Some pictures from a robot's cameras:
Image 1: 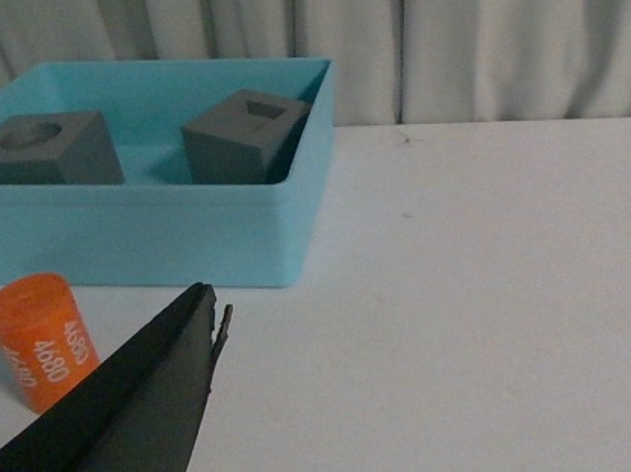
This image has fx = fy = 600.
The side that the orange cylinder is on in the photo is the left.
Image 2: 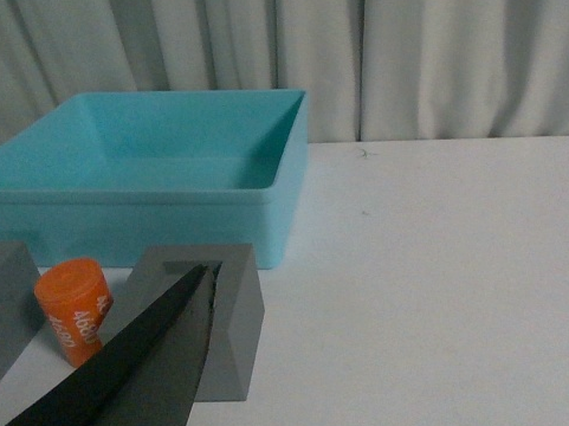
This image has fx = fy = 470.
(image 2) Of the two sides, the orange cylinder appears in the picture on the left.
